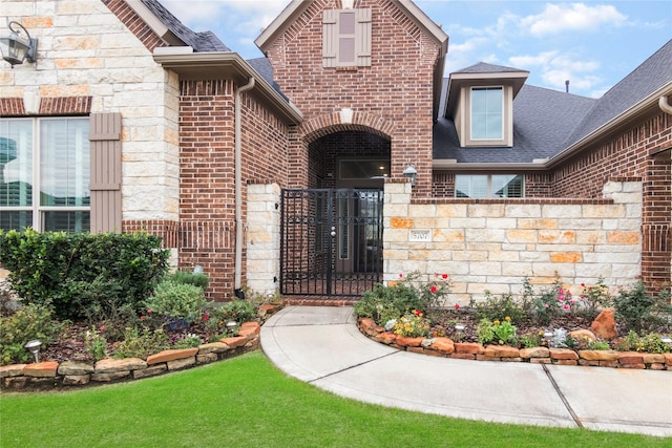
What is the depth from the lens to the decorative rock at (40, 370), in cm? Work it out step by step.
Edges: (23, 369), (57, 369)
Actual size across the view ≈ 31.1 cm
Size in pixels = 57 − 23 = 34 px
Focal length ≈ 410 px
Distance = focal length × actual size / size in pixels = 410 × 31.1 / 34 = 375.0 cm
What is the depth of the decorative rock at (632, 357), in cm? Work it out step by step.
Edges: (618, 358), (642, 357)
Actual size across the view ≈ 24.9 cm
Size in pixels = √((642 − 618)² + (358 − 357)²) = 24 px
Distance = focal length × actual size / size in pixels = 410 × 24.9 / 24 = 425.4 cm
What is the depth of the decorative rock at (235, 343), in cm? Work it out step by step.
Edges: (220, 342), (248, 338)
Actual size across the view ≈ 31.0 cm
Size in pixels = √((248 − 220)² + (342 − 338)²) = 28 px
Distance = focal length × actual size / size in pixels = 410 × 31.0 / 28 = 453.9 cm
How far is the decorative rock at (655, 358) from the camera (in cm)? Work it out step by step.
Edges: (642, 359), (665, 360)
Actual size across the view ≈ 23.0 cm
Size in pixels = √((665 − 642)² + (360 − 359)²) = 23 px
Distance = focal length × actual size / size in pixels = 410 × 23.0 / 23 = 410.0 cm
